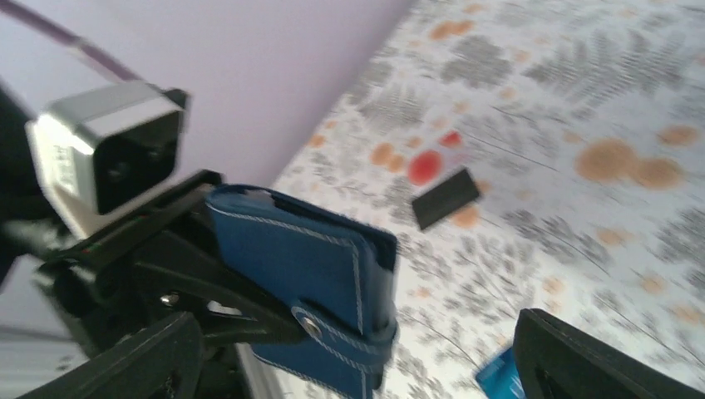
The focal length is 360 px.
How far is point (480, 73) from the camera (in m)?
0.489
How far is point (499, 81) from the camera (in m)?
0.463
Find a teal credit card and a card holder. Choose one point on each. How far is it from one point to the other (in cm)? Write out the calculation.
Teal credit card: pixel (498, 380), depth ≈ 31.2 cm
Card holder: pixel (319, 258), depth ≈ 12.7 cm
Offset across the image ≈ 19.5 cm
Depth offset = 31.2 − 12.7 = 18.5 cm
Distance = √(offset across the image² + depth offset²) = √(19.5² + 18.5²) = 26.9 cm
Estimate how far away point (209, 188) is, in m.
0.206
